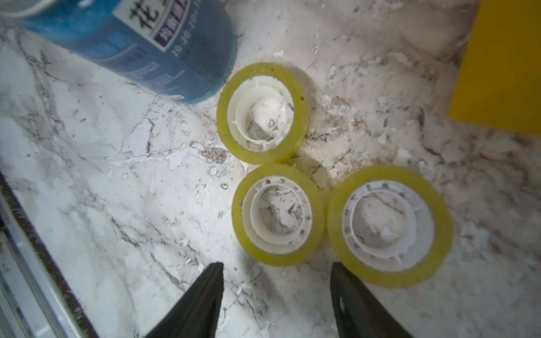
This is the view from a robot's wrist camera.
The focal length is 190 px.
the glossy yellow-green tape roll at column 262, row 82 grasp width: 5 cm
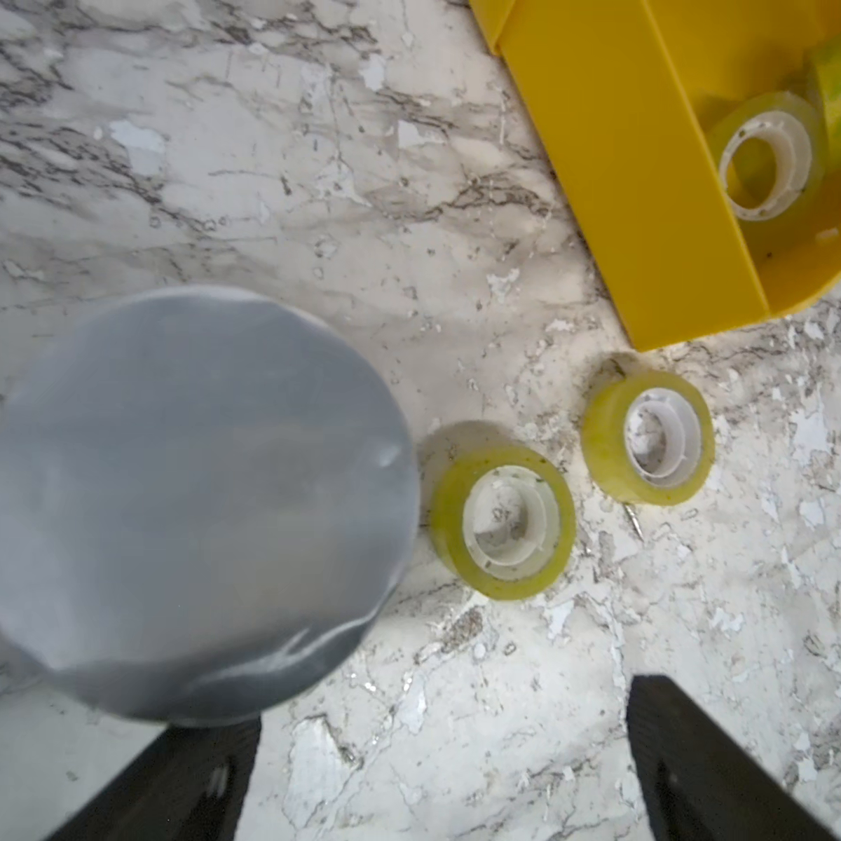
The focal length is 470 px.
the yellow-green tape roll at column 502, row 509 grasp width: 5 cm
